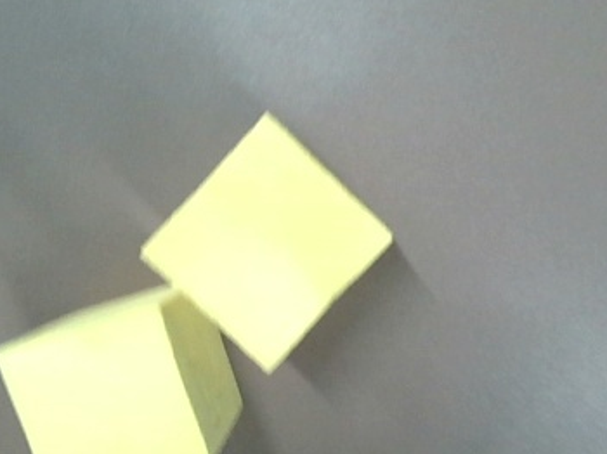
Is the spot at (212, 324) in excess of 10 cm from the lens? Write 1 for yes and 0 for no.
1
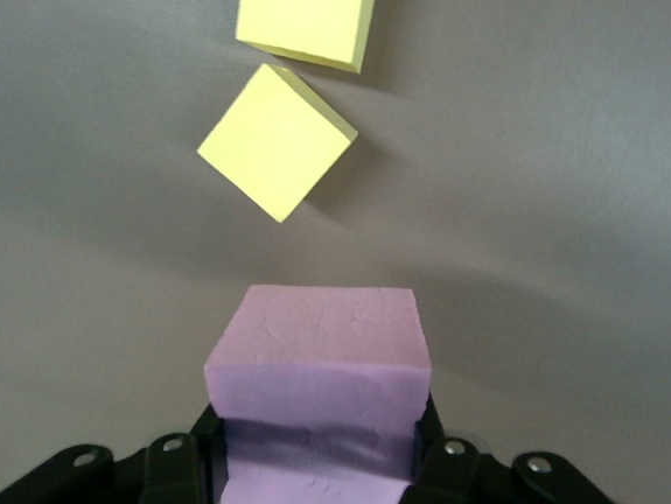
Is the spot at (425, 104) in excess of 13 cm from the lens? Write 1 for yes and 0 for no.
1
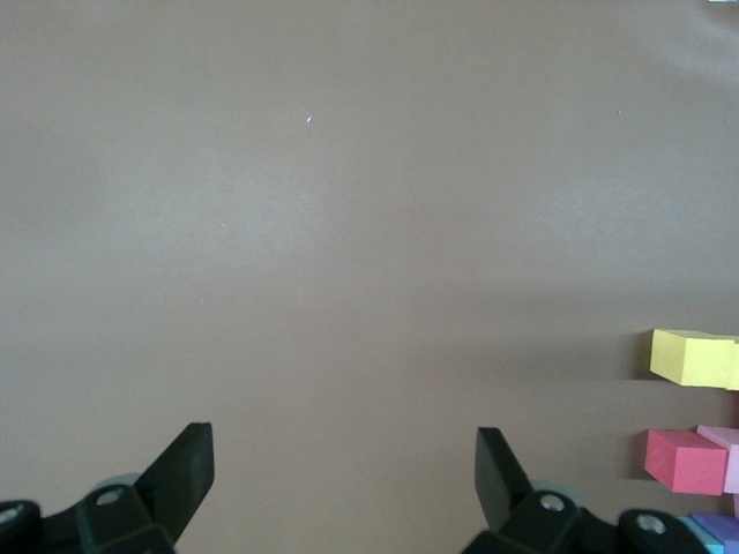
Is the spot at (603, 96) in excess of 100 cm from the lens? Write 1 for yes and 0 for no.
0
